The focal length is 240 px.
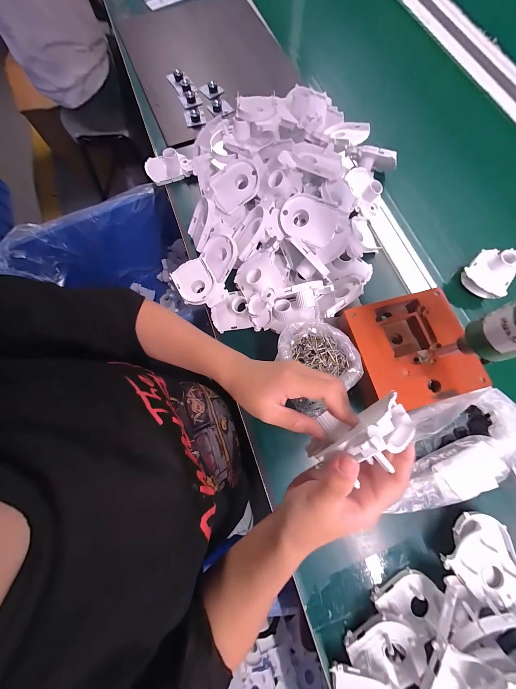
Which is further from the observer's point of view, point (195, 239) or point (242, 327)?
point (195, 239)

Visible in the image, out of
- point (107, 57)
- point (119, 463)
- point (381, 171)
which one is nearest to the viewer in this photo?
point (119, 463)

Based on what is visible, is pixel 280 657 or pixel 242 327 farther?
pixel 280 657

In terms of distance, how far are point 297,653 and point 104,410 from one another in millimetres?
852

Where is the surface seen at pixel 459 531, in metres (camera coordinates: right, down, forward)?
(0.258, 0.239, 0.306)

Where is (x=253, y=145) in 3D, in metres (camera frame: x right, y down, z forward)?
(-0.008, -0.326, 0.392)

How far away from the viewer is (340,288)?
1.295ft

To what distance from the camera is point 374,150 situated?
1.456 ft

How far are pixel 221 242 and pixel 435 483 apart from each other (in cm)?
48.1

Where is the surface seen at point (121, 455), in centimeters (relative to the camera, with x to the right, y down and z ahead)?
(-11.5, 9.3, 20.0)

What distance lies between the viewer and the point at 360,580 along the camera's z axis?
1.038 feet

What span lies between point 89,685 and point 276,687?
82.2 centimetres

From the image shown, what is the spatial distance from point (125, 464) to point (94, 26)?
3.734ft

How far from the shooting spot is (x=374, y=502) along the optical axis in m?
0.191

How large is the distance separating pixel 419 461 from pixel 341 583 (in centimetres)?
19.2

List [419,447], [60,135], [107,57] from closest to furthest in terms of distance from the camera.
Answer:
[419,447] → [107,57] → [60,135]

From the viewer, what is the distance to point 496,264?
395 millimetres

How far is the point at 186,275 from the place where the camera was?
410 mm

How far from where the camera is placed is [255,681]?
1.959 feet

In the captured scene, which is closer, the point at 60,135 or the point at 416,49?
the point at 416,49

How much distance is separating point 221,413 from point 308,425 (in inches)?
8.94

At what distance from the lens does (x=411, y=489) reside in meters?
0.322

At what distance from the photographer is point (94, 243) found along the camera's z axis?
26.41 inches
